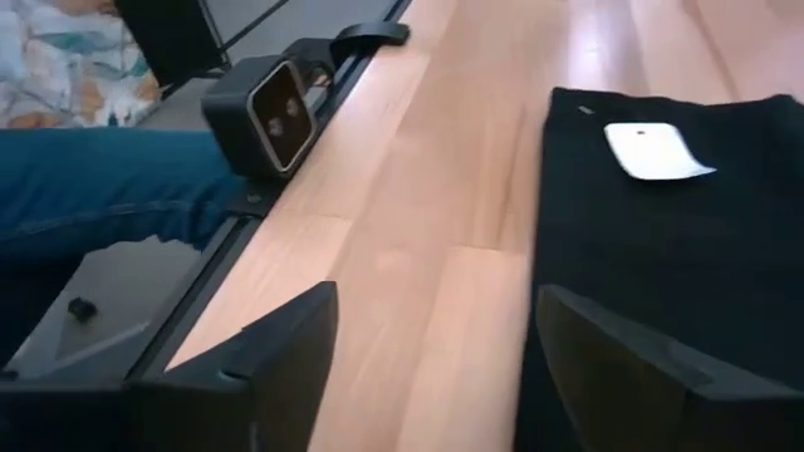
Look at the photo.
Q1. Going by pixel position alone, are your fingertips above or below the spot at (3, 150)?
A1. below

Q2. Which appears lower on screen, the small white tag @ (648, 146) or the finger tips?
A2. the finger tips

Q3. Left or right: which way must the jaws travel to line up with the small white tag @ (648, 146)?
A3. right

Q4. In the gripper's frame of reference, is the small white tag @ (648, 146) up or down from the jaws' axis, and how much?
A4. 0.024 m up

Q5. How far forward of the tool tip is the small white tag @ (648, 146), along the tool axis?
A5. approximately 0.105 m

